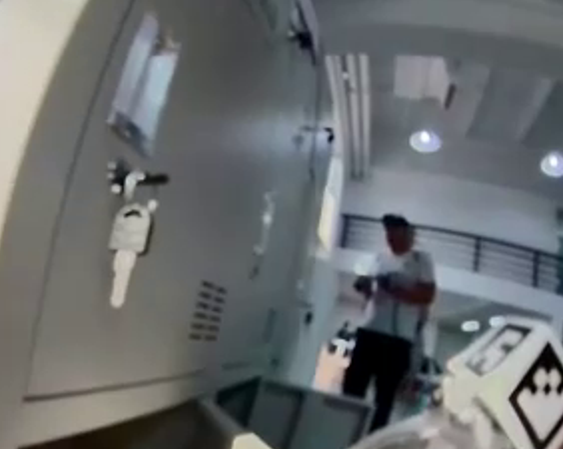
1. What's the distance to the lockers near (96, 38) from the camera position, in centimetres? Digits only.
14.8
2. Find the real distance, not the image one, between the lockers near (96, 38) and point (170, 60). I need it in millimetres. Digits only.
74
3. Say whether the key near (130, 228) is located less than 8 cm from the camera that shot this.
no
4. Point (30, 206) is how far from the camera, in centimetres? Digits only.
11.0
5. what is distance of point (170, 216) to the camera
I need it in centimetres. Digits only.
22.6
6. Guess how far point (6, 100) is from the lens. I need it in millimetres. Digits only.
129
